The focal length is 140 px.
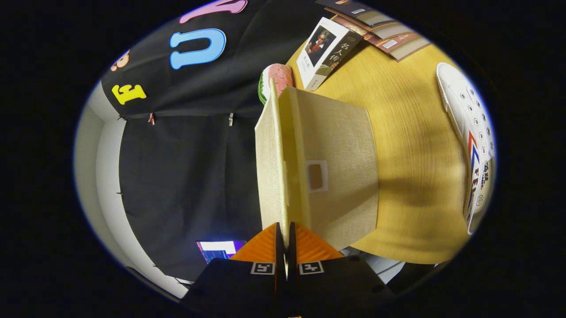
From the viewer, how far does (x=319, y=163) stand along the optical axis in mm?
163

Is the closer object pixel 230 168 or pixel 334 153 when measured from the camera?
pixel 334 153

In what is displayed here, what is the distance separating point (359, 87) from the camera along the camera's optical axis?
24.6 centimetres

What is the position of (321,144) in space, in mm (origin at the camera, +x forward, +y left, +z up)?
(166, -40, 28)

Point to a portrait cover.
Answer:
[319, 51]

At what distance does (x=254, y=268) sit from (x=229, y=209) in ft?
3.473

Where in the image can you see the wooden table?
[411,145]

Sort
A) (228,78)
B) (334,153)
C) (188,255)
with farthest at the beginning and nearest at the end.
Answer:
(188,255) > (228,78) > (334,153)

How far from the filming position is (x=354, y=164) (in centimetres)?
19.3

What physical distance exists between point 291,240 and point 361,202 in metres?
0.143

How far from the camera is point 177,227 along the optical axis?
0.802 metres

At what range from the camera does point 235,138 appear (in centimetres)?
106.6

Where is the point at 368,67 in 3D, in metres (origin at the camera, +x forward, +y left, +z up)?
(0.205, -0.174, 0.241)

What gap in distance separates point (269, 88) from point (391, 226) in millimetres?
580

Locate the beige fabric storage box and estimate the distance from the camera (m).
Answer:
(340, 176), 0.176 m

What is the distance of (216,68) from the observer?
0.570 meters

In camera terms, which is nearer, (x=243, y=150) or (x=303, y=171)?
(x=303, y=171)

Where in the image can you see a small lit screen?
[219,249]

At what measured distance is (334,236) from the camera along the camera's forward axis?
0.541ft

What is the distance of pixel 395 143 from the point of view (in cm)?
20.0

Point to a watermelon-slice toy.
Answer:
(276, 79)

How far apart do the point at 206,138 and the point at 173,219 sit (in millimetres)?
802
